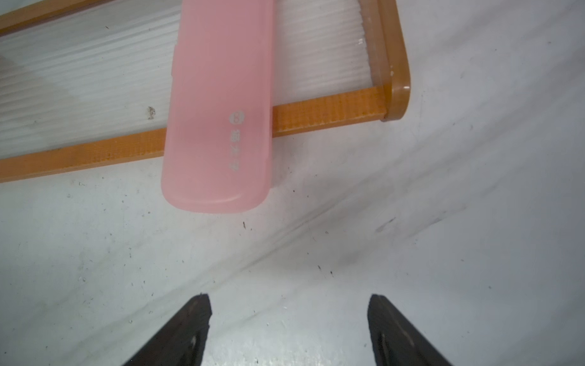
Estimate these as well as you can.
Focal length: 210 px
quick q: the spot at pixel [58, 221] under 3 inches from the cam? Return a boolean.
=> False
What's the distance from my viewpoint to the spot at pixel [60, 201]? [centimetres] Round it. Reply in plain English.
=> The spot at pixel [60, 201] appears at a camera distance of 21 centimetres.
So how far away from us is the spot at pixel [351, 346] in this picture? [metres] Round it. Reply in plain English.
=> Measured from the camera, the spot at pixel [351, 346] is 0.14 metres away.
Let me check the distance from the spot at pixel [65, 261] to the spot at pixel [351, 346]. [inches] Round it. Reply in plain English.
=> The spot at pixel [351, 346] lies at a distance from the spot at pixel [65, 261] of about 10 inches.
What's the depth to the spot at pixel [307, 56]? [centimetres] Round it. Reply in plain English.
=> Measured from the camera, the spot at pixel [307, 56] is 18 centimetres away.
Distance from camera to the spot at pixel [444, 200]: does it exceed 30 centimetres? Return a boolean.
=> False
